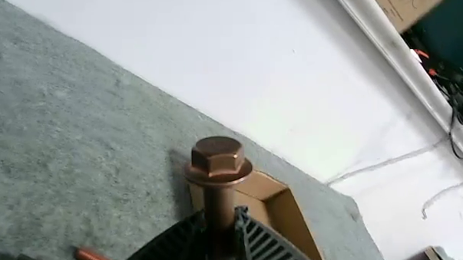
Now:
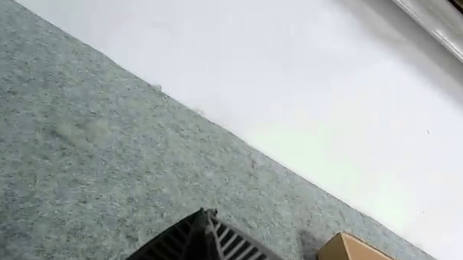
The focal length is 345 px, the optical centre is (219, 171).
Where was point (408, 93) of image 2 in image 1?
[271, 9]
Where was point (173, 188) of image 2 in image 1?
[9, 109]
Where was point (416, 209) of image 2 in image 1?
[282, 126]
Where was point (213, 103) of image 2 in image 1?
[65, 11]
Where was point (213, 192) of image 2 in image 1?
[67, 114]
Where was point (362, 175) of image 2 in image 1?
[234, 94]
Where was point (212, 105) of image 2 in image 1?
[64, 14]
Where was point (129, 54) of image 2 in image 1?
out of view
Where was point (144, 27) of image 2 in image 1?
out of view
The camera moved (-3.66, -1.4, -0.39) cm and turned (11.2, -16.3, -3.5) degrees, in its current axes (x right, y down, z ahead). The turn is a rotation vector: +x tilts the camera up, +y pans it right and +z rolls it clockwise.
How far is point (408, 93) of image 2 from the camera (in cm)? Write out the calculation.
Match in image 1: (271, 9)
Lens distortion: small
Without the rotation = (271, 9) rotated by (-11.2, 16.3, 3.5) degrees = (380, 82)
Shift in x = 380 - 408 = -28 px
Pixels from centre = 380 - 219 = 161 px
Depth = (focal length * move right - pixels from centre * move ahead) / shift = (345 * (-3.66) - 161 * (-0.39)) / (-28) = (-1262.7 - (-62.79)) / (-28) = -1199.91 / (-28) = 42.9 cm
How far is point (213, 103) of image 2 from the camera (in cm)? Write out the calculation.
Match in image 1: (65, 11)
Lens distortion: small
Without the rotation = (65, 11) rotated by (-11.2, 16.3, 3.5) degrees = (185, 91)
Shift in x = 185 - 213 = -28 px
Pixels from centre = 185 - 219 = -34 px
Depth = (focal length * move right - pixels from centre * move ahead) / shift = (345 * (-3.66) - (-34) * (-0.39)) / (-28) = (-1262.7 - 13.26) / (-28) = -1275.96 / (-28) = 45.6 cm
